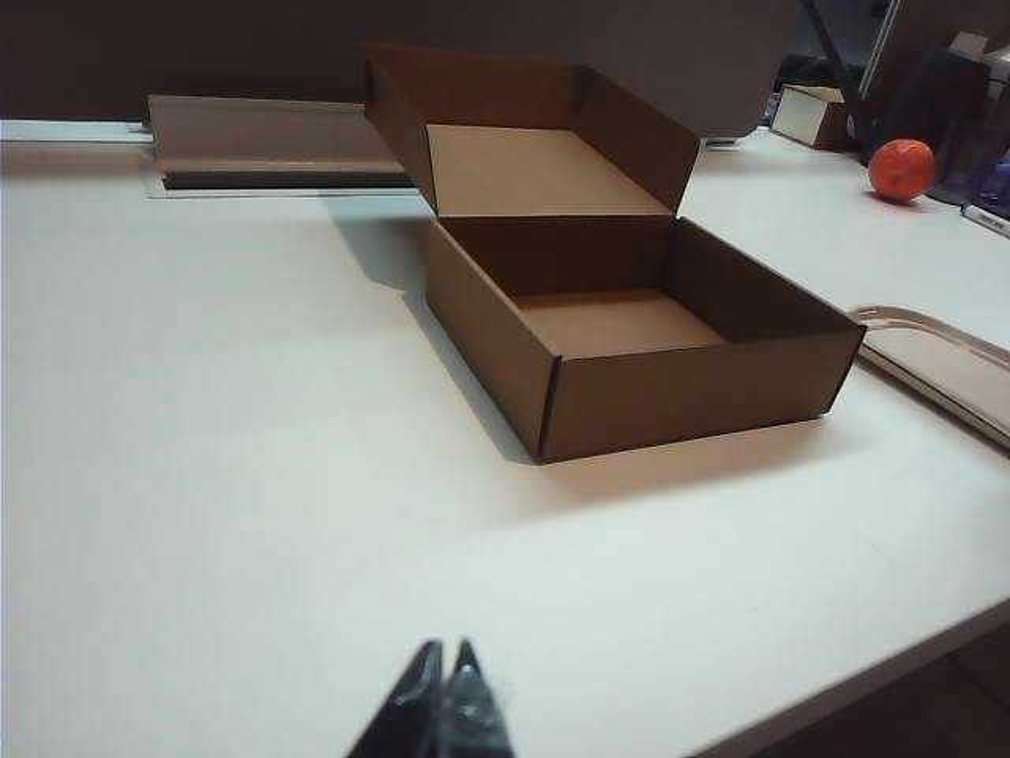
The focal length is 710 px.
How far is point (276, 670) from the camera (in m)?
0.251
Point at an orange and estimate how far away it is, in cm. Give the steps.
Pixel: (900, 169)
Opposite edges: (902, 138), (902, 202)
Size in the image = 202 − 138 = 64 px
Real size ≈ 8.0 cm
Distance = focal length × real size / size in the image = 710 × 8.0 / 64 = 88.8 cm
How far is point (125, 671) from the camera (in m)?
0.243
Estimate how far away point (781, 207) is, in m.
0.833
